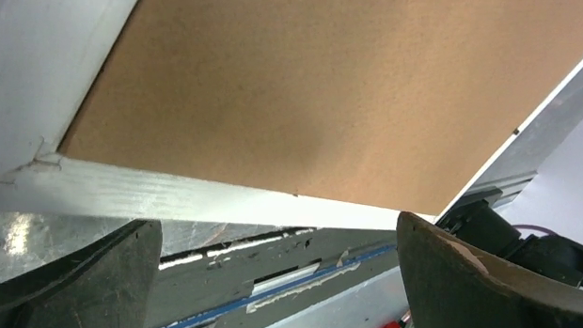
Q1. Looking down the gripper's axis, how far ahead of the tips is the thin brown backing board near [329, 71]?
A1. Roughly 2.3 centimeters.

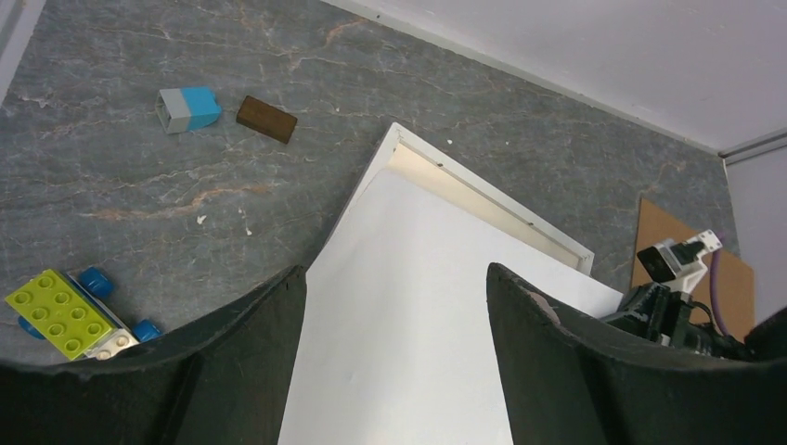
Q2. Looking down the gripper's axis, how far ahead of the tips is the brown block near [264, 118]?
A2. Roughly 29.1 centimeters.

